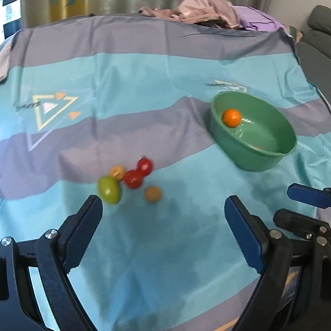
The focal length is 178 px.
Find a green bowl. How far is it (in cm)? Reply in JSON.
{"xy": [252, 160], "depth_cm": 28.8}
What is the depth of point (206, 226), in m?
0.238
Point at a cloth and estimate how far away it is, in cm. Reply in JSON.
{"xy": [135, 91], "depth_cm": 45.5}
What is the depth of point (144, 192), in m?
0.259
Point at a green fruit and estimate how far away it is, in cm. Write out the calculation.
Location: (108, 189)
Endpoints: (105, 175), (113, 205)
Size in pixels = √((113 - 105)² + (205 - 175)²) = 31 px
Real size ≈ 4.4 cm
Depth = focal length × real size / size in pixels = 178 × 4.4 / 31 = 25.3 cm
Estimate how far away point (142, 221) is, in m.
0.240
